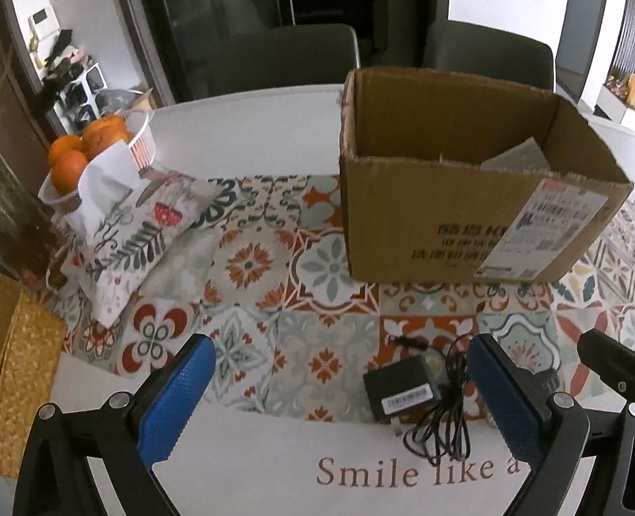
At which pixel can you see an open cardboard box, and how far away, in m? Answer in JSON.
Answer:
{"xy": [469, 230], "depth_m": 0.206}

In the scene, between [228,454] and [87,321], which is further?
[87,321]

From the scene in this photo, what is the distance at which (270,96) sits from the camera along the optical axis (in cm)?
55.9

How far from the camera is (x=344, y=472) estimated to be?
20.2cm

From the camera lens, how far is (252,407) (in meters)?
0.24

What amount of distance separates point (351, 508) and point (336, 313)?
7.07 inches

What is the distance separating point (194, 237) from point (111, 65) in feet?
5.71

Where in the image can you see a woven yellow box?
(1, 380)

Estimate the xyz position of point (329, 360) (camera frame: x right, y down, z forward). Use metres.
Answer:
(0.009, 0.090, 0.259)

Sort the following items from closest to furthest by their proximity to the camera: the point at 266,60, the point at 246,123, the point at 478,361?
1. the point at 478,361
2. the point at 246,123
3. the point at 266,60

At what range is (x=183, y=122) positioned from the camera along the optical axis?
556mm

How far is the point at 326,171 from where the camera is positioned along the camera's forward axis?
39.8cm

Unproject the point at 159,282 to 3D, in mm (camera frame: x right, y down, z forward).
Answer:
(-189, 30, 330)

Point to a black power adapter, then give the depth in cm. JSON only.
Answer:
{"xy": [402, 394], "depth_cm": 20.6}

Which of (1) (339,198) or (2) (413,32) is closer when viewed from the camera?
(1) (339,198)

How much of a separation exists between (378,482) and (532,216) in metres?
0.24

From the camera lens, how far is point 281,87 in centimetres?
60.9

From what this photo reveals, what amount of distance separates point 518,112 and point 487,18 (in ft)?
4.04

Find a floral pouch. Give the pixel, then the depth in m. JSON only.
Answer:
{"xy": [141, 230], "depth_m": 0.309}

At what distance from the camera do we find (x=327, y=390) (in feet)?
0.80

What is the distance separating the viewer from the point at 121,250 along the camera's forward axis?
0.29 metres

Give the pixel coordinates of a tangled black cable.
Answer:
[443,429]
